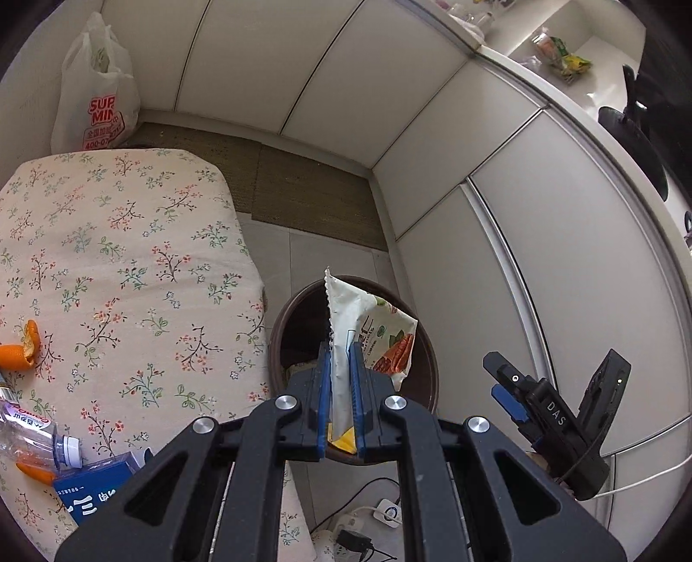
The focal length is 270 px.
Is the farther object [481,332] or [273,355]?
[481,332]

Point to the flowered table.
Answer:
[109, 260]

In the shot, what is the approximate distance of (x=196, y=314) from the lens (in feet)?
0.89

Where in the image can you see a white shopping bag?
(96, 95)

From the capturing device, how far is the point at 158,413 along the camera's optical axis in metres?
0.20

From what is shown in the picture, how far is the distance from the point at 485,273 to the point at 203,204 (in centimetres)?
57.6

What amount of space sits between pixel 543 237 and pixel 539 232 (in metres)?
0.01

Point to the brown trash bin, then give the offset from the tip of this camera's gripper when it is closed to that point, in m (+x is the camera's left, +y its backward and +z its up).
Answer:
[277,329], offset (0.071, -0.157, -0.012)

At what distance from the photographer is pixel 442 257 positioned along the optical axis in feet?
2.19

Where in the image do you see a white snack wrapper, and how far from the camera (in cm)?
(368, 329), 14.0 cm

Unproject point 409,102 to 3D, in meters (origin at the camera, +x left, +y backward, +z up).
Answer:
(-0.236, -0.746, 0.642)

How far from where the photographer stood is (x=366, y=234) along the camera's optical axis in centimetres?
92.6

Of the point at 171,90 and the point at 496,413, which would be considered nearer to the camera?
the point at 496,413

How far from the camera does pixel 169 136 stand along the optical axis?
0.67 metres

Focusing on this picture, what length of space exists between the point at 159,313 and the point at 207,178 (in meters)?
0.24

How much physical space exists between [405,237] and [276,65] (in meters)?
0.69

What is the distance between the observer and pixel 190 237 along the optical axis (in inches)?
12.19

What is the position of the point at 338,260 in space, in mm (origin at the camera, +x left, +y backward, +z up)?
(10, -800, 79)

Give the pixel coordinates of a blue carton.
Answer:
(100,487)

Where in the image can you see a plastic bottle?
(38,437)

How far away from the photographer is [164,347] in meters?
0.24

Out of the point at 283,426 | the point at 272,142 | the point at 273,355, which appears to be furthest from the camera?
the point at 272,142

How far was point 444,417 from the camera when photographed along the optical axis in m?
0.57
